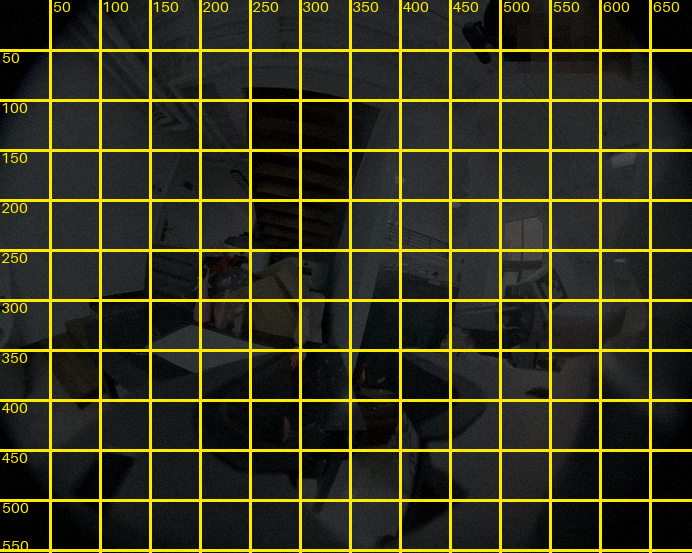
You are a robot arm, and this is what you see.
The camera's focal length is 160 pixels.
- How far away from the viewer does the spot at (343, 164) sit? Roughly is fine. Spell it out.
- one hundred seventy centimetres
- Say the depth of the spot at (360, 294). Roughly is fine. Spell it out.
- one hundred five centimetres
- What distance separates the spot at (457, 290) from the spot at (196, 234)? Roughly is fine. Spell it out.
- four hundred six centimetres
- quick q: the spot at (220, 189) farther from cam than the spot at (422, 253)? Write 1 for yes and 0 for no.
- 0
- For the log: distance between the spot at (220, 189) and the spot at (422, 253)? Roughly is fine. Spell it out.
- four hundred ninety centimetres
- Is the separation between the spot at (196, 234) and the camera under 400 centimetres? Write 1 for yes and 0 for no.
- 1
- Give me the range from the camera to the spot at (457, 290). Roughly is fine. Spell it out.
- one hundred thirty-one centimetres
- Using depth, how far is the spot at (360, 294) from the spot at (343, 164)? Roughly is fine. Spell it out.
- one hundred fifty-six centimetres
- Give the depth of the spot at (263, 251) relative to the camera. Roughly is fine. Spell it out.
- one hundred seventy-one centimetres
